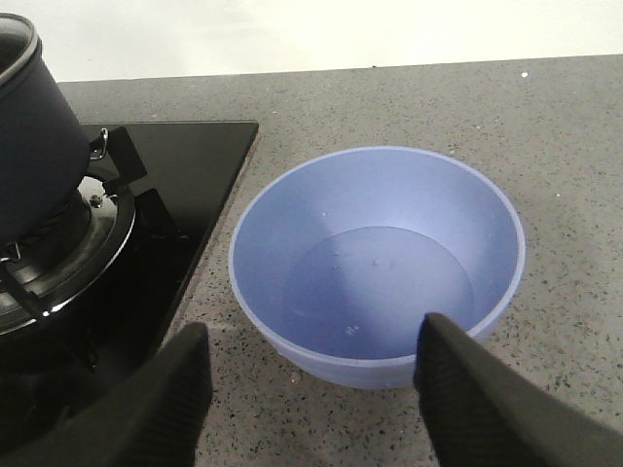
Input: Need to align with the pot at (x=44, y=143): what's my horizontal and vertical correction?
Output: The lateral and vertical move bringing the gripper in line with the pot at (x=44, y=143) is 162 mm to the left and 14 mm up.
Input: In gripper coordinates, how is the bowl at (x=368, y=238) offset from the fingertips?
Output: In the gripper frame, the offset from the fingertips to the bowl at (x=368, y=238) is 38 mm to the right, 51 mm down and 197 mm forward.
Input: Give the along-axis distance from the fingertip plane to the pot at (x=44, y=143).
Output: The pot at (x=44, y=143) lies ahead of the gripper tips, along the gripper axis, by 193 mm.
